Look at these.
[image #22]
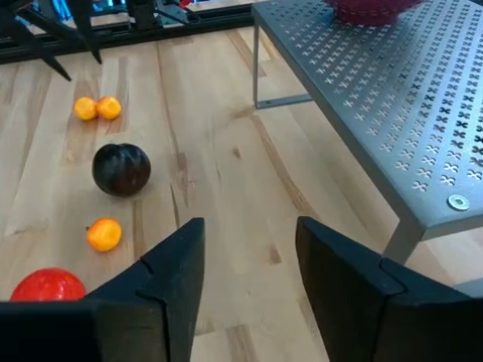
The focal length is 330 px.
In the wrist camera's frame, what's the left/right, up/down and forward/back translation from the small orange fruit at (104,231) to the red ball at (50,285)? Left 0.8 in / down 1.3 in / back 2.2 in.
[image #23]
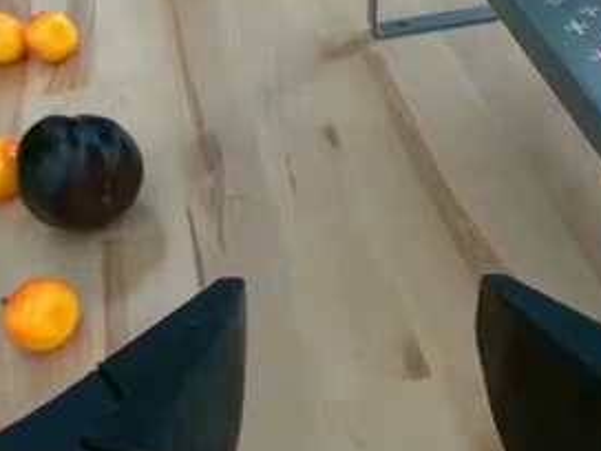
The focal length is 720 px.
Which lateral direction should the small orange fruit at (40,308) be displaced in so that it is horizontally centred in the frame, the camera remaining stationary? Right.
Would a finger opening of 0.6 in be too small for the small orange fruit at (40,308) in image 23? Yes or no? Yes.
